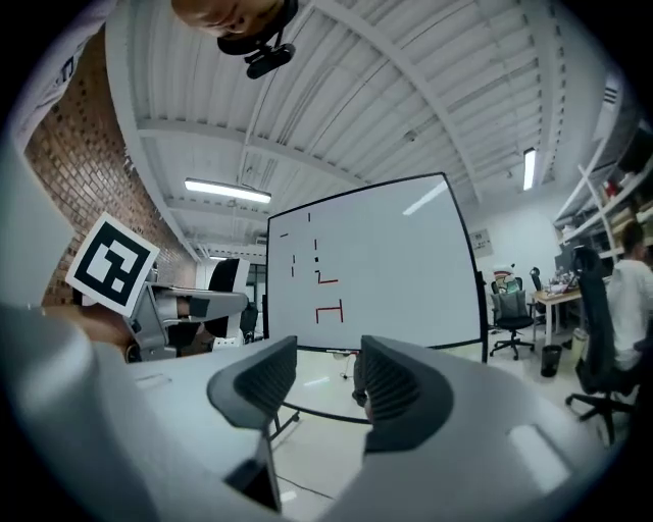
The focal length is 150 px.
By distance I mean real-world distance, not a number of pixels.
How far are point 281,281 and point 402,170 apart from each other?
250.7 centimetres

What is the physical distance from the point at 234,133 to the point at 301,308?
1988 millimetres

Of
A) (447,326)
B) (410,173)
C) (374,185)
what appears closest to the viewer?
(447,326)

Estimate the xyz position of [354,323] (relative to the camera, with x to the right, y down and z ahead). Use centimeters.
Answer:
(13.2, 32.1, 73.6)

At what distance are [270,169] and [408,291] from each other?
2347 mm

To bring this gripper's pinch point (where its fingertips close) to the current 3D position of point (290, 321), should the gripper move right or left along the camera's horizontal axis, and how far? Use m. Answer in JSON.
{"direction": "left", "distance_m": 0.223}

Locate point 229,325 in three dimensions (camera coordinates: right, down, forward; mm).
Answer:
(-127, 84, 167)

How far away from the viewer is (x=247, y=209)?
2.888 m

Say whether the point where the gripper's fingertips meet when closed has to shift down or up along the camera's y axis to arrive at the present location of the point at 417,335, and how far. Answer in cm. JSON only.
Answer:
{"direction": "down", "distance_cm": 29.7}

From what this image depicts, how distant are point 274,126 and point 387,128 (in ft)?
4.365

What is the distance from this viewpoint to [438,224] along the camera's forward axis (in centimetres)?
66.7

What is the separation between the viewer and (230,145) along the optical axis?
1316 millimetres

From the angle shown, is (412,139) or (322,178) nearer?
(412,139)

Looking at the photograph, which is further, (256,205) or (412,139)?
(256,205)

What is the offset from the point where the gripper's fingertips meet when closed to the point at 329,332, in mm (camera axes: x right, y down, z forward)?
(10, 336, 668)

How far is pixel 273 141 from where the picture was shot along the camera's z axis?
1.554m

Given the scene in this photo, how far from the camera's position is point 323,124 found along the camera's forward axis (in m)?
1.417

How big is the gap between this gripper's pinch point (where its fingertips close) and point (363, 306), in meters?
0.680

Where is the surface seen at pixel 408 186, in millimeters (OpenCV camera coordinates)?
(452, -418, 759)

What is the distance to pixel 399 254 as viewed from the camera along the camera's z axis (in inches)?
28.30

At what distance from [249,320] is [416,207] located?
209.3cm

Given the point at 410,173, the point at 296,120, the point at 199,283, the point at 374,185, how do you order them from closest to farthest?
1. the point at 374,185
2. the point at 296,120
3. the point at 410,173
4. the point at 199,283

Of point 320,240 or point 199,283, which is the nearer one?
point 320,240

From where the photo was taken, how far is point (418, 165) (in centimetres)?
201.6

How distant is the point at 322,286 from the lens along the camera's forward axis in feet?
2.761

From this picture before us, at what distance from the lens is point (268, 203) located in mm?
2802

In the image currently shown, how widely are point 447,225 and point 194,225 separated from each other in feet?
15.477
